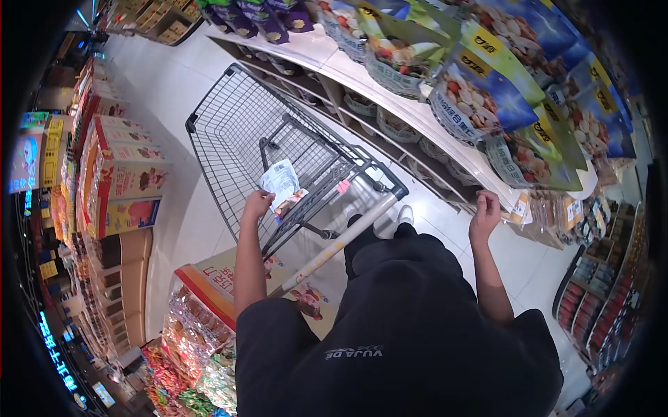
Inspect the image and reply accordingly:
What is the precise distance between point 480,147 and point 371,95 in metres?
0.382

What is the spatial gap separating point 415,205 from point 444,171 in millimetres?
470

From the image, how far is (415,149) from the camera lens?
892 millimetres

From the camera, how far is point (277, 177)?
3.064 ft

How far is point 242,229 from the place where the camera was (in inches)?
19.17

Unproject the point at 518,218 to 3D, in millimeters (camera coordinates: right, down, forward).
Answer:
(775, 27, 659)

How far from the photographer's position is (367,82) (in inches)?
22.41

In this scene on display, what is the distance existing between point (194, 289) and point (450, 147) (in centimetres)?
109.5

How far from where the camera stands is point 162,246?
1.689 meters

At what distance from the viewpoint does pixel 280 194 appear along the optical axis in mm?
923

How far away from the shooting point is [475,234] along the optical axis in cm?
39.0

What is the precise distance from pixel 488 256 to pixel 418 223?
984 millimetres

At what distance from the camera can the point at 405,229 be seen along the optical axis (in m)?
1.241

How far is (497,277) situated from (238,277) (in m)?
0.564

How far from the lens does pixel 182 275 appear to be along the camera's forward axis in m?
0.724

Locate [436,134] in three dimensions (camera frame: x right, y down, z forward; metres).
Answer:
(0.304, -0.234, 0.564)

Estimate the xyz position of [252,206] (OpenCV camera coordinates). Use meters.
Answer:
(-0.216, -0.014, 0.525)

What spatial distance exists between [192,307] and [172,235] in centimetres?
137.7
